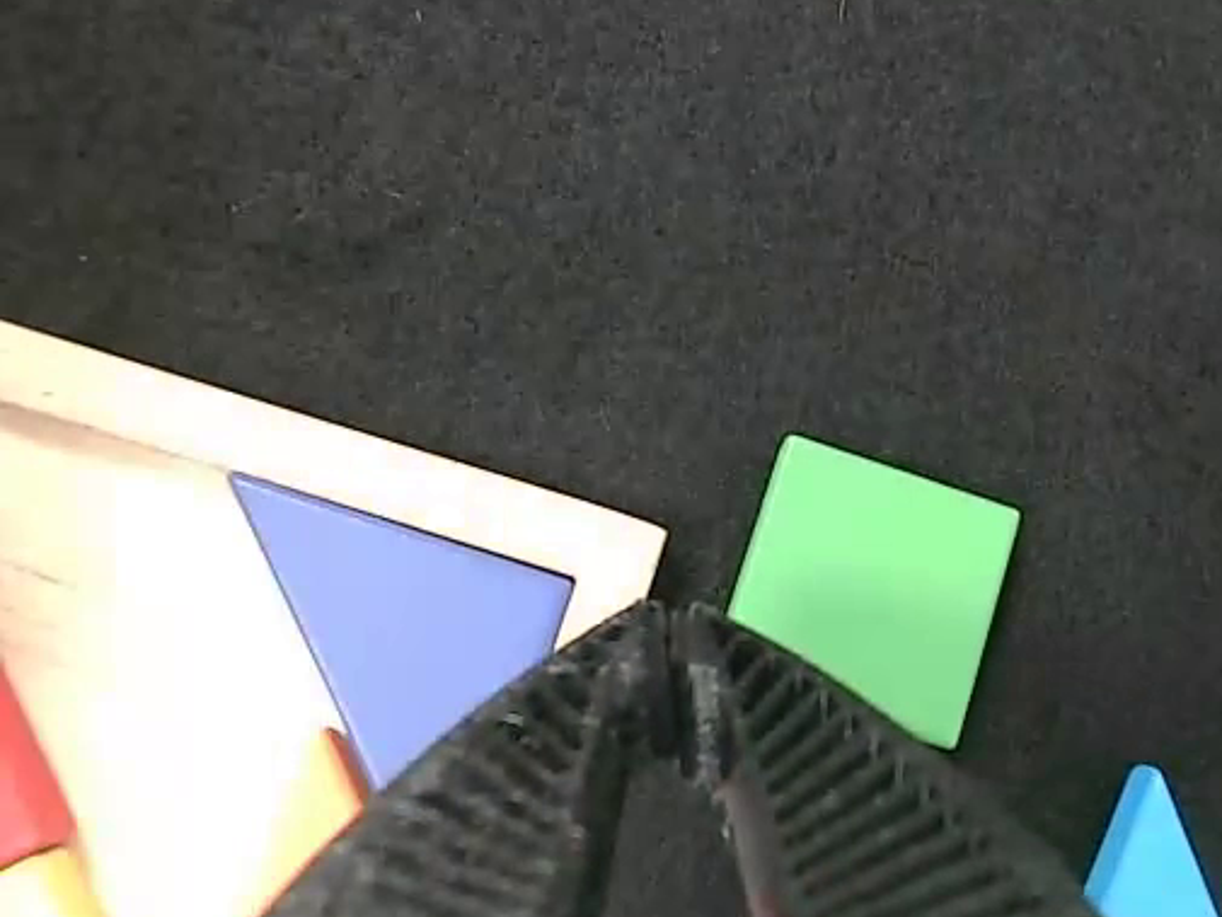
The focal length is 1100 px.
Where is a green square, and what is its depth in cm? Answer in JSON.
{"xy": [874, 567], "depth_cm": 15.4}
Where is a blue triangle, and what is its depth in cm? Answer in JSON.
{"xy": [422, 623], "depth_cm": 14.9}
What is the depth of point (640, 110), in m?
0.168
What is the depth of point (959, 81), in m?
0.175
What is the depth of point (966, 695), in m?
0.153
